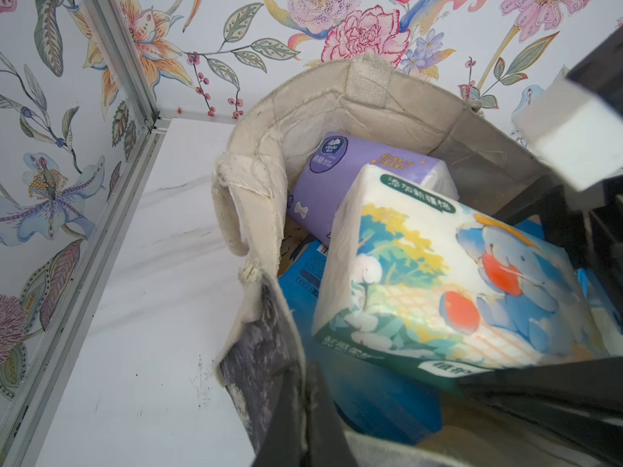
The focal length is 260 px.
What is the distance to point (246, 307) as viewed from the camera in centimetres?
11.4

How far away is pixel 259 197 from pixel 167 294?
31.6 cm

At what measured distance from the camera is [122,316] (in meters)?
0.360

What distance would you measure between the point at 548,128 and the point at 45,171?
0.531 metres

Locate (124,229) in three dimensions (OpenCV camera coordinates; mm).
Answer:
(-309, -7, 423)

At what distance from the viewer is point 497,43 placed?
490 mm

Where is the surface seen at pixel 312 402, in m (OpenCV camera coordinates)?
(0.000, 0.045, 0.075)

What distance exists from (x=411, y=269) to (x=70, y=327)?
0.474 meters

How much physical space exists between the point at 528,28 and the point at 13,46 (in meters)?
0.775

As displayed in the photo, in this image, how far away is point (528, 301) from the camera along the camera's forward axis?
0.127 meters

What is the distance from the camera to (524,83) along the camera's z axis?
0.554 meters

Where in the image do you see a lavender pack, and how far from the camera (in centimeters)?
[338, 174], 21.5 centimeters

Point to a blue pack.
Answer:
[380,403]

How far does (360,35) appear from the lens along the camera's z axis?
0.472 m

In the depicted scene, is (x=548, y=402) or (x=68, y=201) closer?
(x=548, y=402)

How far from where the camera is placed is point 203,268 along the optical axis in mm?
406

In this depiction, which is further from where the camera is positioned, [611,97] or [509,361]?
[509,361]

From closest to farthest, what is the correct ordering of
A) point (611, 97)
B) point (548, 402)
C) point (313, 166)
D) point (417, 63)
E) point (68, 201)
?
point (611, 97) → point (548, 402) → point (313, 166) → point (68, 201) → point (417, 63)

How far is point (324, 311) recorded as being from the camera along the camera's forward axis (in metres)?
0.127
